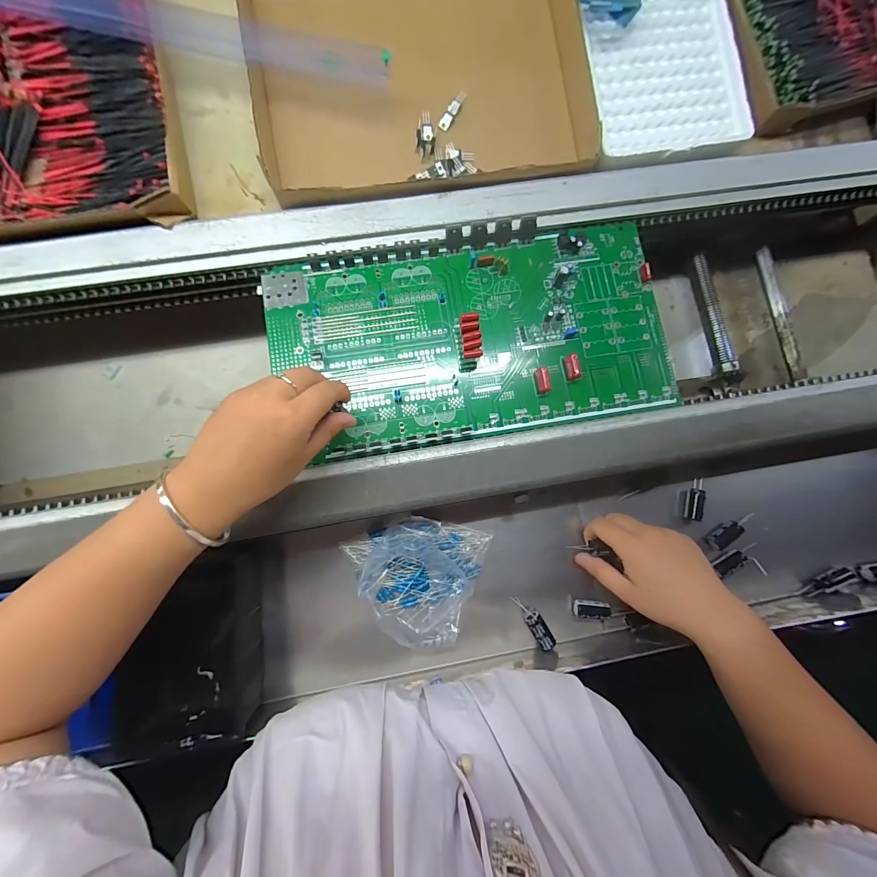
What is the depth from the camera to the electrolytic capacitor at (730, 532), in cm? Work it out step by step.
Edges: (707, 549), (752, 513)
Real size parallel to the image plane ≈ 5.6 cm
Apparent size = √((752 - 707)² + (549 - 513)²) = 58 px
Focal length ≈ 370 px
Distance = focal length × real size / apparent size = 370 × 5.6 / 58 = 35.7 cm
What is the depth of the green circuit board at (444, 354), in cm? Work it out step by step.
Edges: (270, 365), (656, 301)
Real size parallel to the image plane ≈ 35.2 cm
Apparent size = √((656 - 270)² + (365 - 301)²) = 391 px
Distance = focal length × real size / apparent size = 370 × 35.2 / 391 = 33.3 cm
